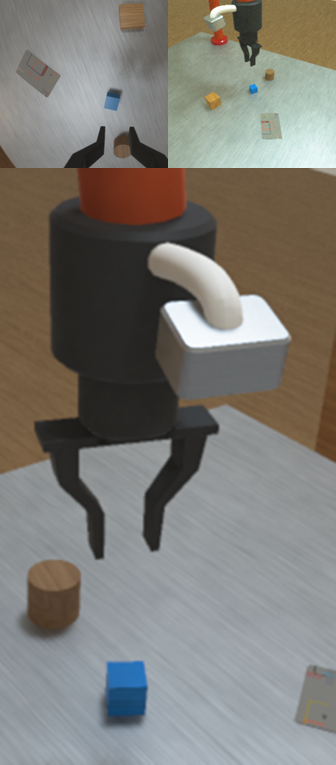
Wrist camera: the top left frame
What's the camera depth reading for pixel (40, 43)?
a: 94 mm b: 262 mm c: 56 mm d: 157 mm
b
Estimate how far from the lens the cube at (111, 101) is.
a: 497 mm b: 238 mm c: 1039 mm
b
In terms of depth, which comes first from the camera: the cylinder at (122, 147) or the block at (131, 16)?
a: the block b: the cylinder
a
Tell me how far it is between the card at (37, 73) and the block at (131, 16).
a: 193 mm b: 414 mm c: 90 mm d: 42 mm
a
Tell me how far into the scene the card at (37, 73) sits, measured from the camera.
a: 506 mm b: 923 mm c: 152 mm d: 277 mm
d
What is the depth value of pixel (41, 141)?
a: 71 mm b: 320 mm c: 679 mm d: 150 mm
b
Can you tell how far pixel (104, 161) is from the camera?
a: 576 mm b: 1106 mm c: 156 mm d: 300 mm
d
Pixel (21, 162) — depth?
a: 361 mm b: 184 mm c: 94 mm d: 48 mm
a
